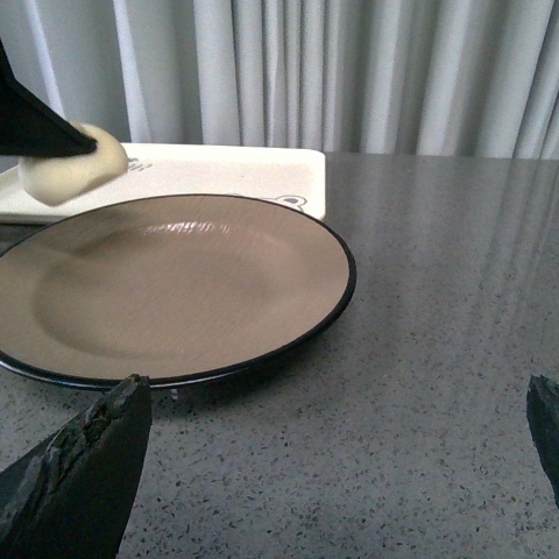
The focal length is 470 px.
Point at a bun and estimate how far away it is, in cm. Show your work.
Position in the image: (70, 164)
Edge pixels: (23, 186), (115, 139)
Span in the image = sqrt((115 - 23)**2 + (186 - 139)**2) = 103 px
Physical span ~ 6.5 cm
Depth = focal length * physical span / span in the image = 470 * 6.5 / 103 = 29.7 cm
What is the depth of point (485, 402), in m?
0.25
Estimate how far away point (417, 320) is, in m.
0.32
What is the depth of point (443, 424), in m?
0.24
